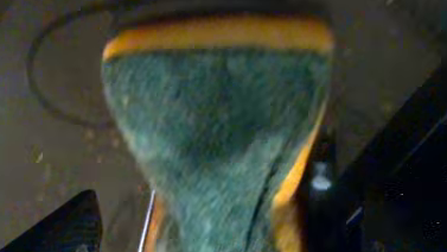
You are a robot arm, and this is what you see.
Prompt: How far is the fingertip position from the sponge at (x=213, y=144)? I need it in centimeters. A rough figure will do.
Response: The sponge at (x=213, y=144) is 2 cm away.

